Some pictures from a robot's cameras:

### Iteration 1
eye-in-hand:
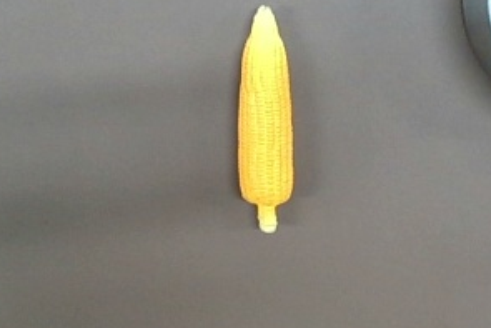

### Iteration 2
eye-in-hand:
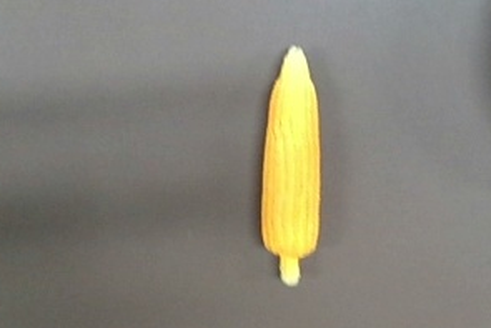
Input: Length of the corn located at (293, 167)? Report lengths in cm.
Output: Approx. 21.1 cm
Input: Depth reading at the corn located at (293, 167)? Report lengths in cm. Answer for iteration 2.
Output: Approx. 53.9 cm
